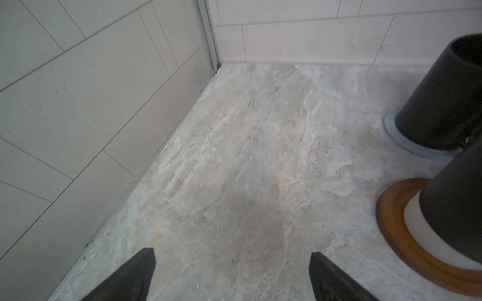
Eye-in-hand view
[request] from the fingertips, is the grey-blue coaster at (407, 140) under 130 mm away
True or false?
[reply] false
